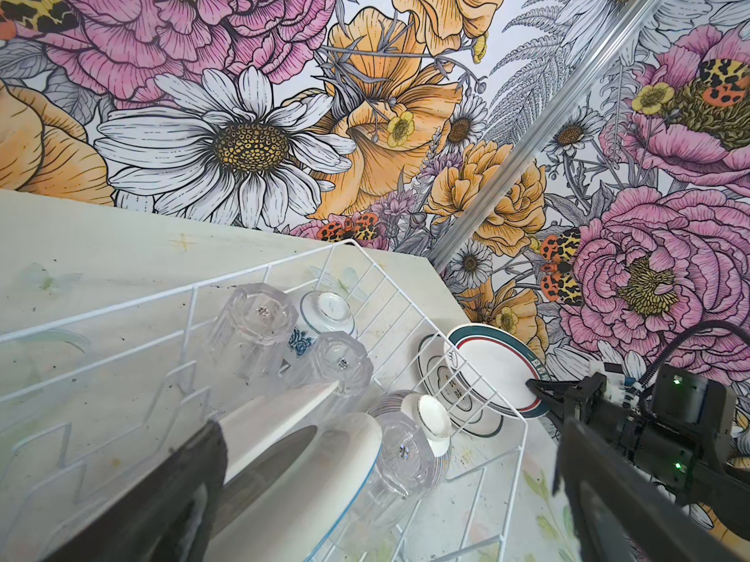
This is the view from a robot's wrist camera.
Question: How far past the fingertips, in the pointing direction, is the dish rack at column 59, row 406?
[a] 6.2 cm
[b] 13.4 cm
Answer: [b] 13.4 cm

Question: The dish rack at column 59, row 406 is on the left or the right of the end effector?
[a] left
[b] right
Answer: [a] left

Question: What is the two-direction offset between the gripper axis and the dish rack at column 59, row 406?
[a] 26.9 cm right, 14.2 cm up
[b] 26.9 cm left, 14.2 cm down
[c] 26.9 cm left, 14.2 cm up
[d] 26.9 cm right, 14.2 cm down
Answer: [b] 26.9 cm left, 14.2 cm down

